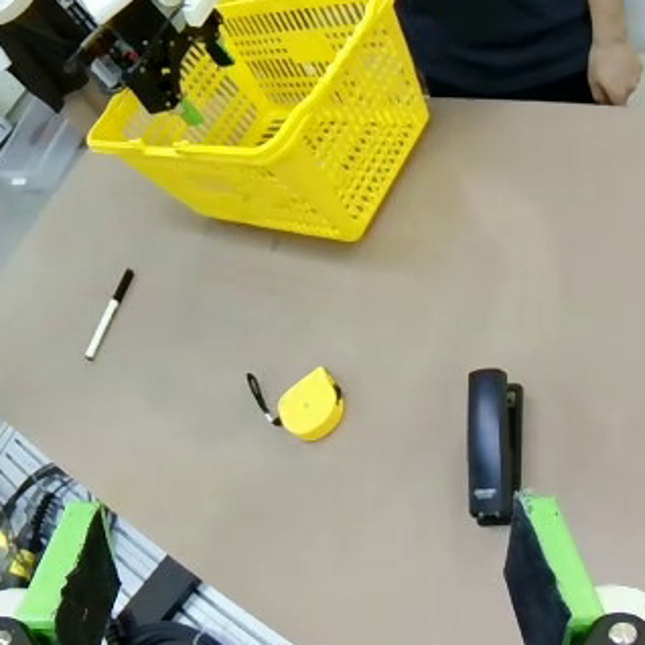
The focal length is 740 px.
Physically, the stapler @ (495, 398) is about 12 cm in length.
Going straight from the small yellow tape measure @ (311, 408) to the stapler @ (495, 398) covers 19 cm.
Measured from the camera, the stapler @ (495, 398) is 54 cm away.
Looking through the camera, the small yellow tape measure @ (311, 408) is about 67 cm away.
